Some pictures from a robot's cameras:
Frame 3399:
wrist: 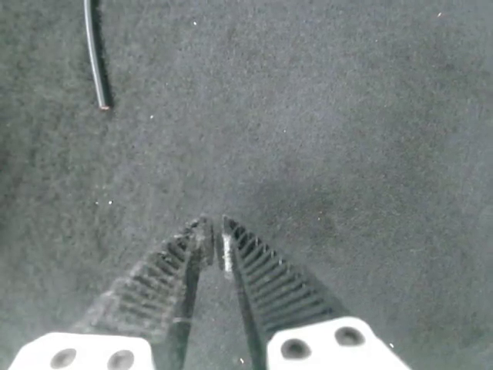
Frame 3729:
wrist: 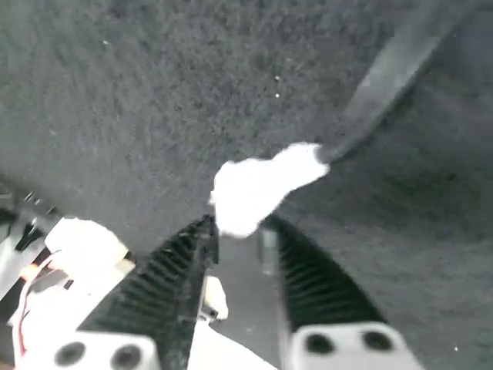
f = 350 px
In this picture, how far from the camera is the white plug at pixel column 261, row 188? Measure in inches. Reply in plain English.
The estimated depth of the white plug at pixel column 261, row 188 from the camera is 5.2 in.

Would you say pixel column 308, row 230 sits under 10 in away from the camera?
Yes.

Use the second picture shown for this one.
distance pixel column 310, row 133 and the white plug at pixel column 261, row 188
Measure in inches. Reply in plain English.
The straight-line distance between pixel column 310, row 133 and the white plug at pixel column 261, row 188 is 1.3 in.

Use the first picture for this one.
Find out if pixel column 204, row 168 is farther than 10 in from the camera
No.

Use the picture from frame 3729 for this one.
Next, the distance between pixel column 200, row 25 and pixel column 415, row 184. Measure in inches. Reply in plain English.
The real-world distance between pixel column 200, row 25 and pixel column 415, row 184 is approximately 3.1 in.

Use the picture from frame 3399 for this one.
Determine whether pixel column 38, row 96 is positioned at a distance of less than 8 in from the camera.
Yes.

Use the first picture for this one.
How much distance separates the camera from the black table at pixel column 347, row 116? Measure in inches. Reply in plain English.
Looking through the camera, the black table at pixel column 347, row 116 is about 6.4 in away.

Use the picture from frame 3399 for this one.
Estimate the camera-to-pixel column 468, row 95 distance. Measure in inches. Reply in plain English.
The distance between the lens and pixel column 468, row 95 is 6.7 in.

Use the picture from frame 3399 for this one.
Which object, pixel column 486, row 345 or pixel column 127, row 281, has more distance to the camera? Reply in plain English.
For pixel column 486, row 345 versus pixel column 127, row 281, the deeper object is pixel column 486, row 345.

